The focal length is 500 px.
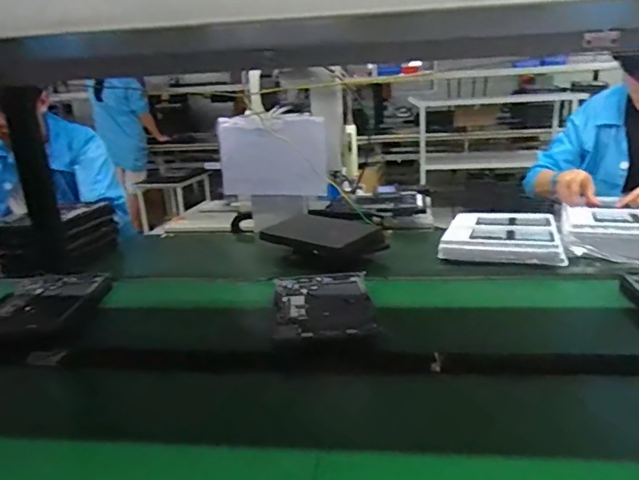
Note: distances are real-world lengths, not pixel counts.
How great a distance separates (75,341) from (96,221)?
52.6cm

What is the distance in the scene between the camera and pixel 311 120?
1307 millimetres

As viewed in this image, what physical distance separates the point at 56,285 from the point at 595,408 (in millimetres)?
975

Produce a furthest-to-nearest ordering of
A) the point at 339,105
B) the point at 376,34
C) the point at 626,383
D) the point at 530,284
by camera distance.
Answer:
the point at 339,105 > the point at 376,34 > the point at 530,284 > the point at 626,383

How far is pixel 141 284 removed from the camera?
1064mm

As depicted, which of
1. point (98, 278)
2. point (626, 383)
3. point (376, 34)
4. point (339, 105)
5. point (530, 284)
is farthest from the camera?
point (339, 105)

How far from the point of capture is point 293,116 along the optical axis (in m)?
1.349

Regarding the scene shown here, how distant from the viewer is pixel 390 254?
1.094 metres

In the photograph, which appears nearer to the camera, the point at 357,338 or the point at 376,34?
the point at 357,338

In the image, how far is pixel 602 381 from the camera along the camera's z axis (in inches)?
26.01

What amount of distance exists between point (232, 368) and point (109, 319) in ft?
0.936

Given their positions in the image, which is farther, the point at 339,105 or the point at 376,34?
the point at 339,105

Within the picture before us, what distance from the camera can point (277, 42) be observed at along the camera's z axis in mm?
1027

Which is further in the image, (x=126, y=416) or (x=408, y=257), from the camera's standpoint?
(x=408, y=257)

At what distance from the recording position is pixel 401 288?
0.938 metres

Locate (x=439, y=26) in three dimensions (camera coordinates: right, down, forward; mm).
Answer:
(304, -540, 1261)

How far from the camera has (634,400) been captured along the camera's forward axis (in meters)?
0.645

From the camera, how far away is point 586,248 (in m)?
1.013

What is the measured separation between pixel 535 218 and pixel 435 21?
55.0cm

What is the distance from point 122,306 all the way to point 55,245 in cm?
30.9

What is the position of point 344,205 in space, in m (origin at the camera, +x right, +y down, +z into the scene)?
(0.073, -0.099, 1.460)

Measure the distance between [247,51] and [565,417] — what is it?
84.7cm

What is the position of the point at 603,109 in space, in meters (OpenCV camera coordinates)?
(0.758, -0.347, 1.305)
